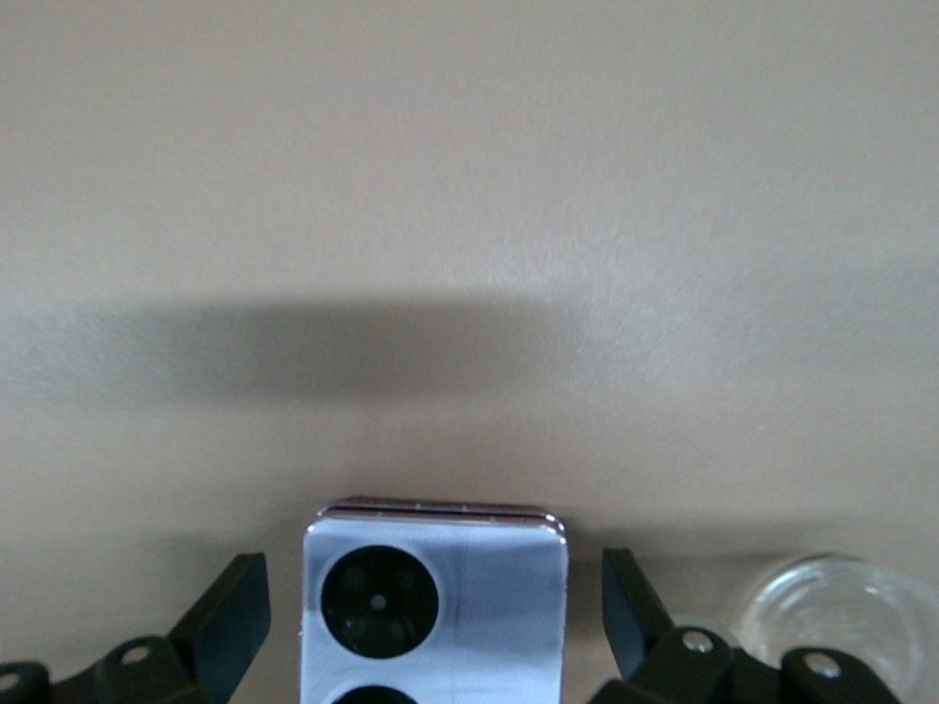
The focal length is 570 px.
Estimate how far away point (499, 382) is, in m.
0.172
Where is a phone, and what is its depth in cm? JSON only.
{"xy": [435, 600], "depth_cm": 16.0}
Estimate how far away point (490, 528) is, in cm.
16.1
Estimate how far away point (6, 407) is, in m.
0.172
